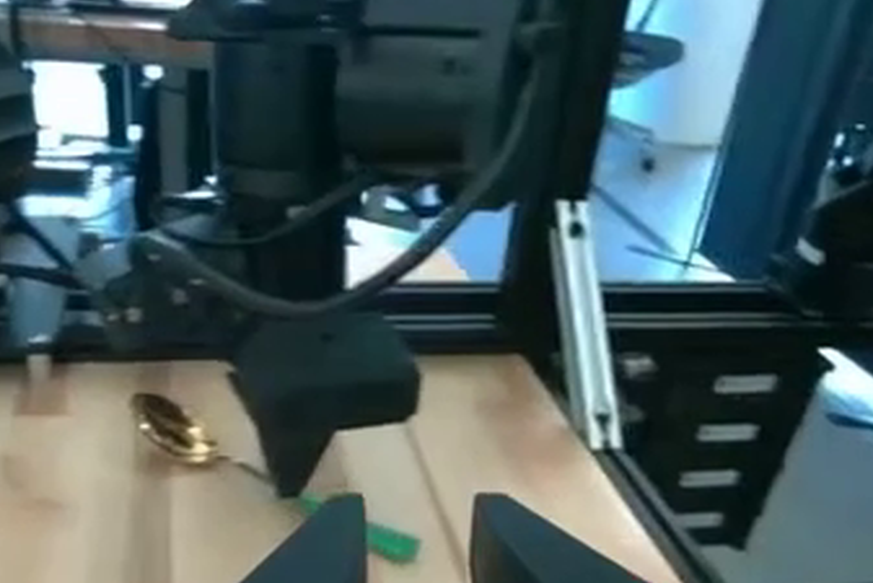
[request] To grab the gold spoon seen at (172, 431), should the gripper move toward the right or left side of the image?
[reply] left
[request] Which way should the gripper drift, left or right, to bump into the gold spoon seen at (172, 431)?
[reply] left
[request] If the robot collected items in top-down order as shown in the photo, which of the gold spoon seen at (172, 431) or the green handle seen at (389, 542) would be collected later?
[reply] the green handle
